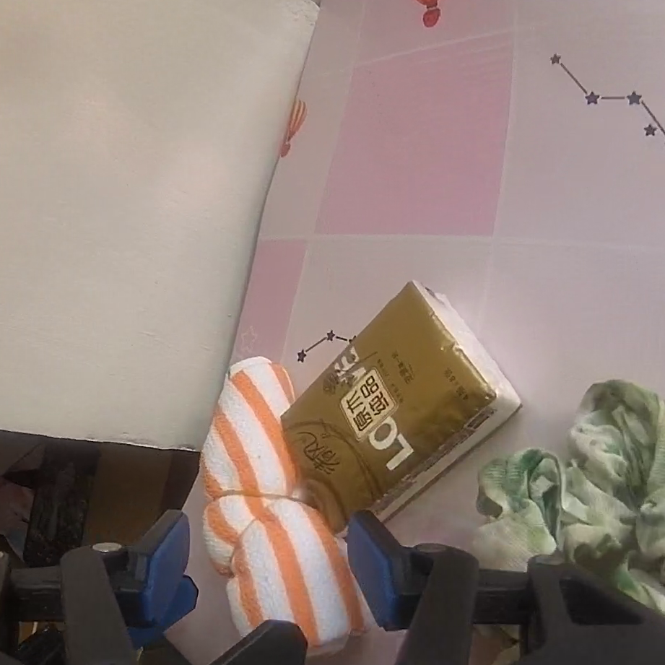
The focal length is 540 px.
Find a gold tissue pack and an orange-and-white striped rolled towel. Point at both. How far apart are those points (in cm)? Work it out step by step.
Gold tissue pack: pixel (396, 419), depth ~ 16.6 cm
Orange-and-white striped rolled towel: pixel (273, 534), depth ~ 17.6 cm
Difference in the image plane ~ 5.5 cm
Depth difference = 17.6 - 16.6 = 1.0 cm
Straight-line distance = sqrt(difference in the image plane**2 + depth difference**2) = sqrt(5.5**2 + 1.0**2) = 5.6 cm
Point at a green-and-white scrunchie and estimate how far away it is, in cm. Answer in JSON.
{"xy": [634, 491], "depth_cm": 11.1}
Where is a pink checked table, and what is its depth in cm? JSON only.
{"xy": [619, 260], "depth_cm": 14.1}
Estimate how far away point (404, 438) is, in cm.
16.3
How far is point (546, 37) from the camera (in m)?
0.159
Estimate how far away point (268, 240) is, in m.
0.278
